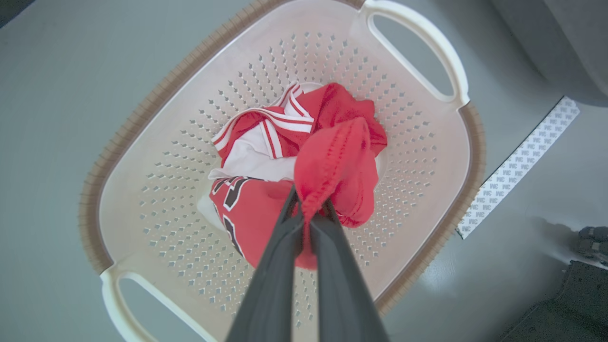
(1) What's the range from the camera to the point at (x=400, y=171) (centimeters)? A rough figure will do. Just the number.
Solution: 21
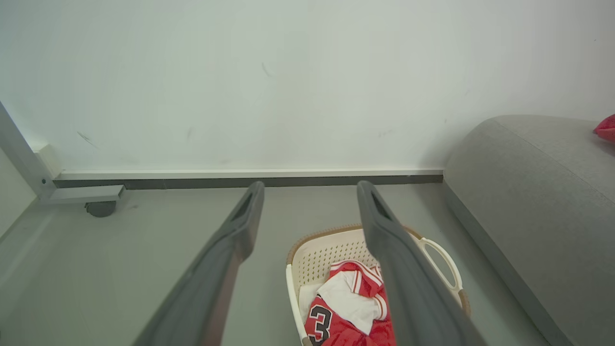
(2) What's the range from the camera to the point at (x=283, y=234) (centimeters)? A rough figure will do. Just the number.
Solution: 63
